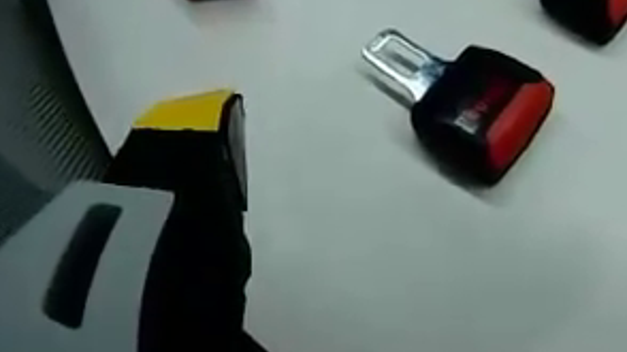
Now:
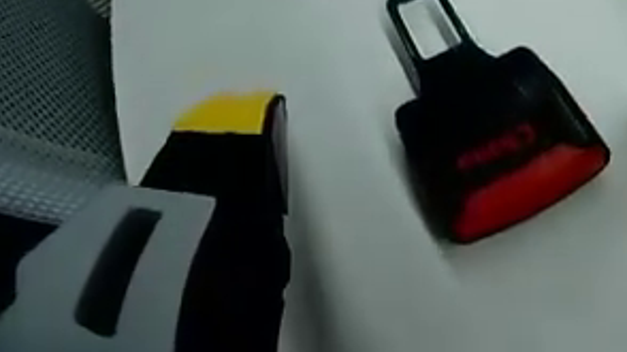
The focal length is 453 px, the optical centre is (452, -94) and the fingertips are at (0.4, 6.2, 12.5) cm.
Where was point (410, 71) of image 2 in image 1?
[398, 92]
